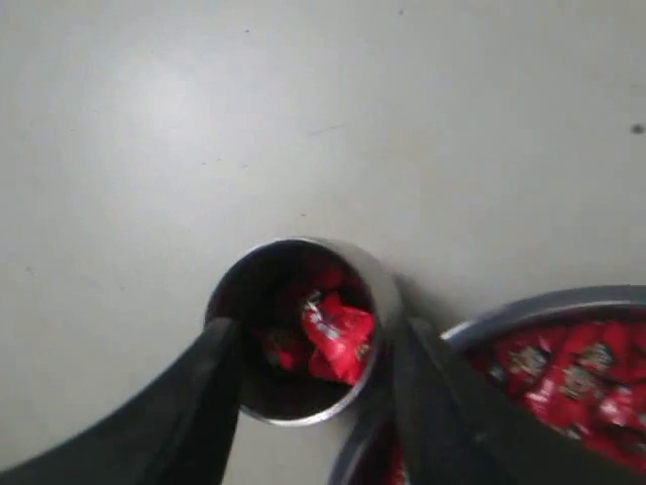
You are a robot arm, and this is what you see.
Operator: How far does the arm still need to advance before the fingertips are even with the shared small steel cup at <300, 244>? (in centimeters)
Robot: 6.5 centimeters
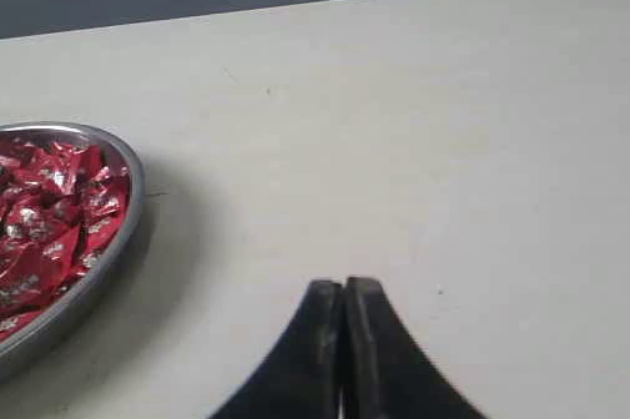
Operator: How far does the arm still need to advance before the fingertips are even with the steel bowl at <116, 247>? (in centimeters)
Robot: 19.6 centimeters
